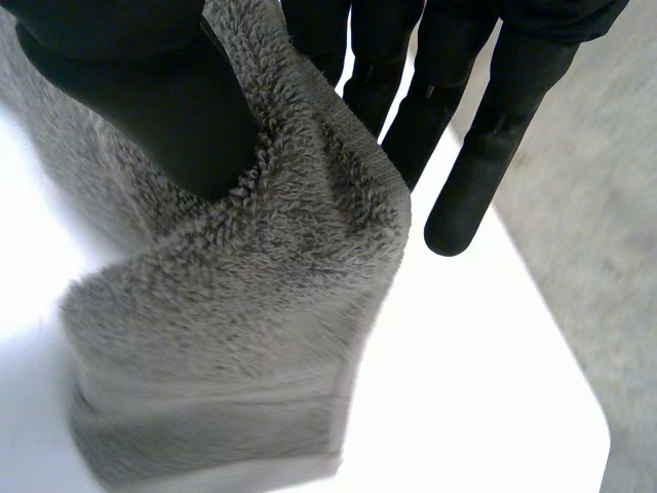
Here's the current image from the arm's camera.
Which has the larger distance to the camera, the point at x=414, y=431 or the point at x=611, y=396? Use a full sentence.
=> Out of the point at x=414, y=431 and the point at x=611, y=396, the one further from the camera is the point at x=611, y=396.
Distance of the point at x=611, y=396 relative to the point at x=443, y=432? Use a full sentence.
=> The estimated distance from the point at x=611, y=396 to the point at x=443, y=432 is 424 millimeters.
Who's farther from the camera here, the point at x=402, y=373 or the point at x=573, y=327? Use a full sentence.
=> Checking the point at x=402, y=373 against the point at x=573, y=327, the farther from the camera turns out to be the point at x=573, y=327.
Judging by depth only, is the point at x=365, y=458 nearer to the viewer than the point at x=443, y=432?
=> yep
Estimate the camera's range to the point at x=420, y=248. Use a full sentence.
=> The camera sees the point at x=420, y=248 at a depth of 465 millimeters.
